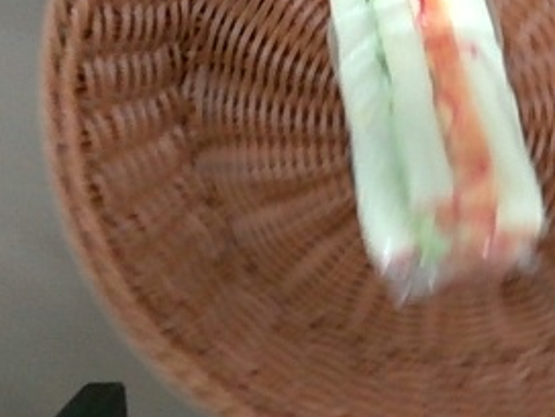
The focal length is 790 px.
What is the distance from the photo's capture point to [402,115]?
0.217m

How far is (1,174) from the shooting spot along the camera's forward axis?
0.382 metres

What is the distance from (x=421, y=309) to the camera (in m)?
0.340

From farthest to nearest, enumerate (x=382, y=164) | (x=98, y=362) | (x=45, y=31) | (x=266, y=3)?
(x=98, y=362) > (x=266, y=3) > (x=45, y=31) > (x=382, y=164)

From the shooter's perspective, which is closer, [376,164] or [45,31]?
[376,164]

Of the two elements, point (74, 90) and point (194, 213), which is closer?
point (74, 90)

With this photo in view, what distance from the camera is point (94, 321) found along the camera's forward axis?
39.5cm

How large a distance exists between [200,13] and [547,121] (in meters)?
0.146

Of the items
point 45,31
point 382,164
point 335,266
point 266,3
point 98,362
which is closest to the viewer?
point 382,164

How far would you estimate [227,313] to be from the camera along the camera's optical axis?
0.340 meters

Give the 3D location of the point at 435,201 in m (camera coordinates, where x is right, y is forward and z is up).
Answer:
(0.041, 0.202, 0.002)

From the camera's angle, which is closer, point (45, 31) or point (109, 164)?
point (45, 31)

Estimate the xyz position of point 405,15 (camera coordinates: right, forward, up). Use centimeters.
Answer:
(3.9, 23.7, 5.9)

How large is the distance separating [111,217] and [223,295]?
0.189ft

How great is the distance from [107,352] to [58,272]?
0.044 m

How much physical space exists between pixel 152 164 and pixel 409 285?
15.2cm

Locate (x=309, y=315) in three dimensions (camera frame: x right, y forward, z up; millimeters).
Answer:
(15, 350, -46)

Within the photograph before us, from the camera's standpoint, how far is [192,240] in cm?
34.1

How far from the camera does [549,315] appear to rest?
32.7cm

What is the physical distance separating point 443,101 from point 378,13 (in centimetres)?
4.3

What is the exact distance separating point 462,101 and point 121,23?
144 mm

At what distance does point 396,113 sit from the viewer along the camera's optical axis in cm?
21.9

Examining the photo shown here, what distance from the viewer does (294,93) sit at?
1.045 feet
